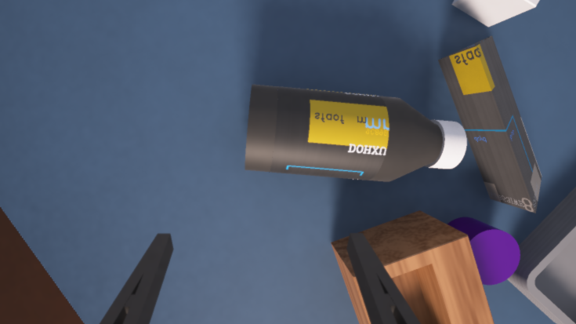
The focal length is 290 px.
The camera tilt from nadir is 10°.
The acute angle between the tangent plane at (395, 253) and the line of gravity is 0°.
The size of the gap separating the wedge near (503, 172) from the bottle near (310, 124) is 2 cm.
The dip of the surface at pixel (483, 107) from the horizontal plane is 90°.
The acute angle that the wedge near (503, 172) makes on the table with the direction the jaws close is 66°.
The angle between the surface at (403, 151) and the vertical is 78°.
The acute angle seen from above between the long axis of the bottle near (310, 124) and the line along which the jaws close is 5°.
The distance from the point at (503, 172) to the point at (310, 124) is 14 cm.
